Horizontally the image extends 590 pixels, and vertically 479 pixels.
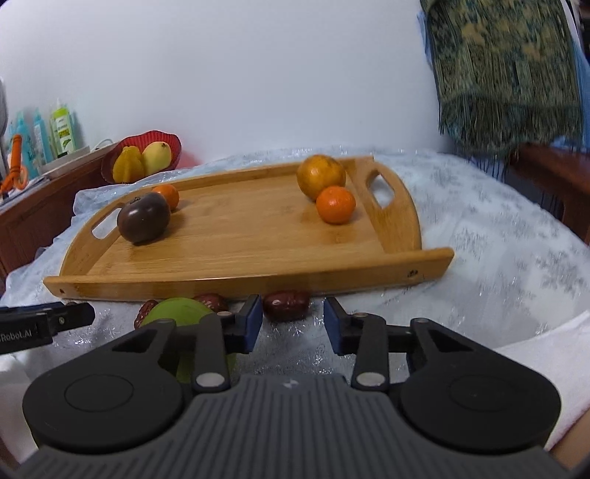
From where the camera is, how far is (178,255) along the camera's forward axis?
0.241 metres

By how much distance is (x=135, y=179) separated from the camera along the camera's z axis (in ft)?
1.739

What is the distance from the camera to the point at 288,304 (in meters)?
0.166

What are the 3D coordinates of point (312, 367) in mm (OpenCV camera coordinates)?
(11, 73, 140)

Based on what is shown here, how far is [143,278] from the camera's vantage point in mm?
186

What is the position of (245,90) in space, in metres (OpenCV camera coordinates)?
(-0.121, -0.377, 0.639)

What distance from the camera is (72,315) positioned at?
15.1cm

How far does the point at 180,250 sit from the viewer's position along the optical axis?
249 millimetres

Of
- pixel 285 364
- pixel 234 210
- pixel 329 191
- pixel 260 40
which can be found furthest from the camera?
pixel 260 40

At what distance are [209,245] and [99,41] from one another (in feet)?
2.835

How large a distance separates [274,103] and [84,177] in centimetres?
51.6

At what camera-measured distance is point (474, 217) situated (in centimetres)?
25.0

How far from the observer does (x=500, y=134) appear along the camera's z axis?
0.500m

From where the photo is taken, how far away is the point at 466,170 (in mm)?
408

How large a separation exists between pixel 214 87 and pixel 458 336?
0.750 metres

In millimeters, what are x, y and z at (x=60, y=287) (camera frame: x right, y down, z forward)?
(-232, 53, 198)

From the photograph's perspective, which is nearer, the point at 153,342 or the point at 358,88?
the point at 153,342

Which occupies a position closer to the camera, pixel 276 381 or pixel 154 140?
pixel 276 381

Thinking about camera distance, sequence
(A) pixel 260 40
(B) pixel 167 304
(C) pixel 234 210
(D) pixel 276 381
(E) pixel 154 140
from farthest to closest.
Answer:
(E) pixel 154 140, (A) pixel 260 40, (C) pixel 234 210, (B) pixel 167 304, (D) pixel 276 381

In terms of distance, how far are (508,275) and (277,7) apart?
740 mm

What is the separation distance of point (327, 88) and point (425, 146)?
316 mm

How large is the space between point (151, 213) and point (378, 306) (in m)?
0.231
